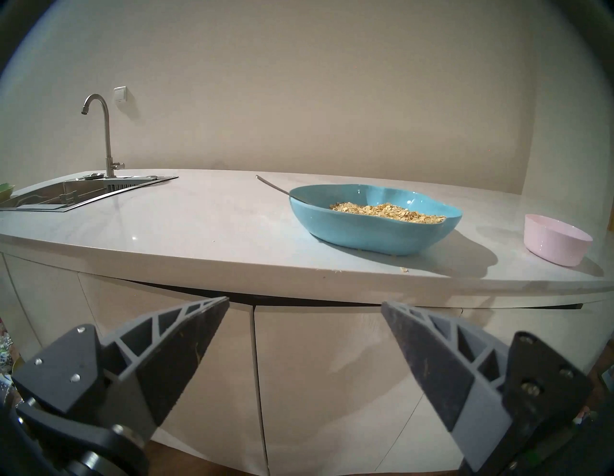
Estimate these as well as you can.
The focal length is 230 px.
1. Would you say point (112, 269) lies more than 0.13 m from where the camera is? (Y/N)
Y
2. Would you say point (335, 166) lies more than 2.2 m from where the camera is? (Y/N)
N
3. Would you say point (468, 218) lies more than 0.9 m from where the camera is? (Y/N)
N
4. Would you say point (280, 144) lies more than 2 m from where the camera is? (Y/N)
N
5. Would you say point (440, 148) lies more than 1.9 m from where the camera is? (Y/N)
N
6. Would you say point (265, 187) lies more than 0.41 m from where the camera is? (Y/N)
Y
